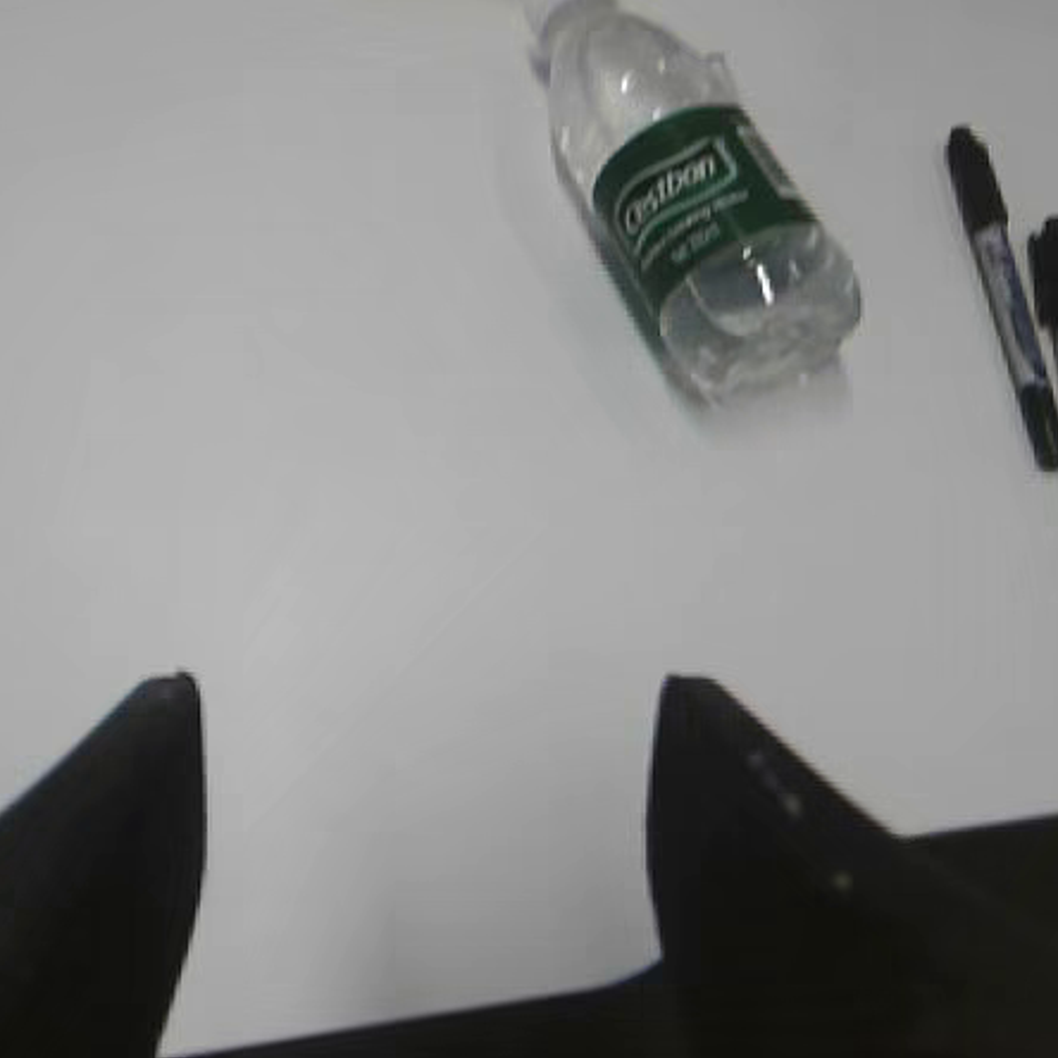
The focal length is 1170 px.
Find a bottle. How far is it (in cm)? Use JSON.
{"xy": [747, 287], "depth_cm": 35.0}
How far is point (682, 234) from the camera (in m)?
0.358
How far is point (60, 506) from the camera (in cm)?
36.9
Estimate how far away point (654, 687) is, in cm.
33.8
